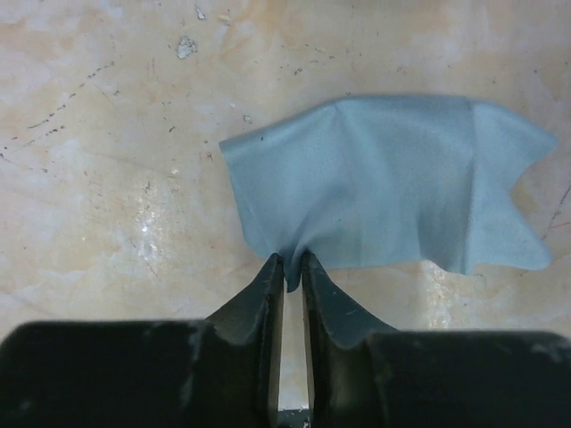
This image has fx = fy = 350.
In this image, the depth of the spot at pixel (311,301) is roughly 9.2 cm.
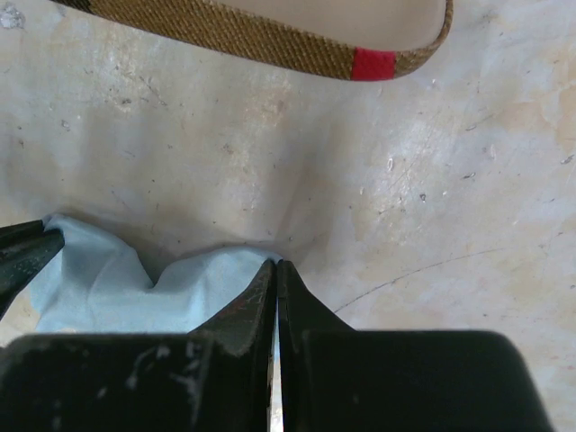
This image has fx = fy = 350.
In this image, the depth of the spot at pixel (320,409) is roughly 3.2 cm.
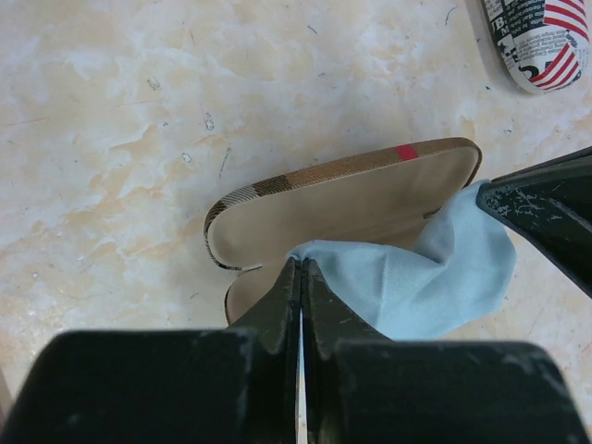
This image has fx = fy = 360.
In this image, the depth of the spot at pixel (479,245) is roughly 17.5 cm.
